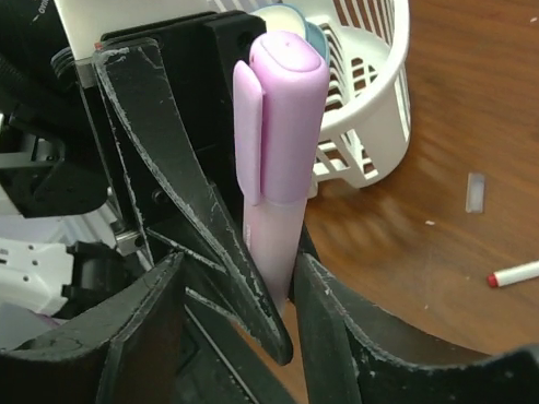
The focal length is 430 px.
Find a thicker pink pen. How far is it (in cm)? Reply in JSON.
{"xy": [280, 92], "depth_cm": 9.3}
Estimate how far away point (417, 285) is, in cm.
42.1
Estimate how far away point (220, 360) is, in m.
0.49
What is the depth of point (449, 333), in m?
0.39
